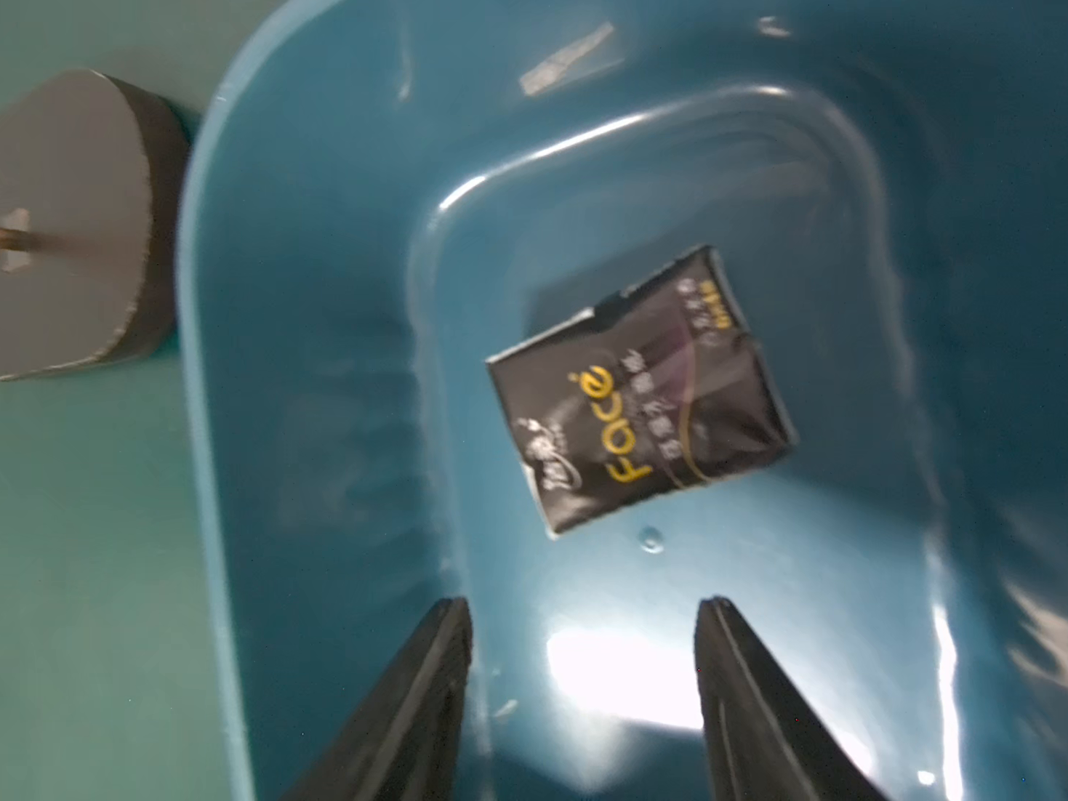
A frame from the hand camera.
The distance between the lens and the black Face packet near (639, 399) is 0.111 m.
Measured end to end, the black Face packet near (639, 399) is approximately 0.061 m.
